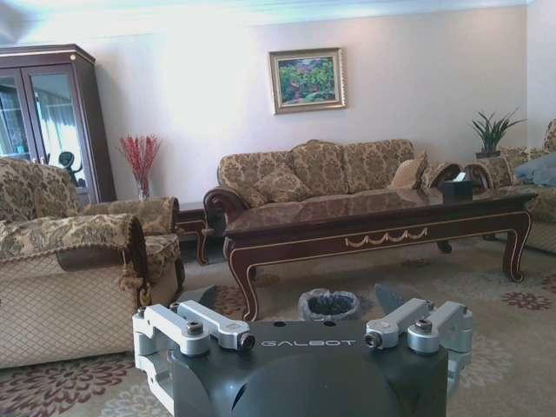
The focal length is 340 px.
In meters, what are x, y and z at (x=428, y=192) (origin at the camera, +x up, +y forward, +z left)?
(0.149, 2.429, -1.058)

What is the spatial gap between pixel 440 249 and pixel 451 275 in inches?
23.55

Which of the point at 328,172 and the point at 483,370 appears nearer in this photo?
the point at 483,370

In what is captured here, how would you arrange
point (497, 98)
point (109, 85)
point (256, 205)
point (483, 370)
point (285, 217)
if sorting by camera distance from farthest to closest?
point (497, 98) > point (109, 85) > point (256, 205) > point (285, 217) > point (483, 370)

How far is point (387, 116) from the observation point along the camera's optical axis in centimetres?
386.9

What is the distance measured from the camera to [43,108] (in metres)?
3.17

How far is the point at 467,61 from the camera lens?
12.728 ft

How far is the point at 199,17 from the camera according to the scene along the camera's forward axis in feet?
11.64

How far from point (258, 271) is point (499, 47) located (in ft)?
12.46

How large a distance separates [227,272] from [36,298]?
56.98 inches

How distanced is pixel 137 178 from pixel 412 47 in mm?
3311

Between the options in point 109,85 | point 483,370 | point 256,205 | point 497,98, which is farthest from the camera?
point 497,98

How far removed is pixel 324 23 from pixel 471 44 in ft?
5.60

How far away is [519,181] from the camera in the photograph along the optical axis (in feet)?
8.35

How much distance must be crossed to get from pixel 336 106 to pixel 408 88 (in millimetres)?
860

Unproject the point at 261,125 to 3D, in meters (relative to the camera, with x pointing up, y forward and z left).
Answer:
(0.960, 3.748, 0.204)

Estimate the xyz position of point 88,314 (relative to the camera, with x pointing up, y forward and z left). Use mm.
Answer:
(-443, 1496, 842)

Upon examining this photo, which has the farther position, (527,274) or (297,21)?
(297,21)

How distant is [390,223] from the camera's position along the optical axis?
1820 mm

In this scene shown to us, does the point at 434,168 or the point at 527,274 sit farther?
the point at 434,168

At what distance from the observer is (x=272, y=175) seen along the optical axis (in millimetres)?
3402

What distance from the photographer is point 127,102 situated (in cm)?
357.9

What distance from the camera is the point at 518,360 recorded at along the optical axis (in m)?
1.26
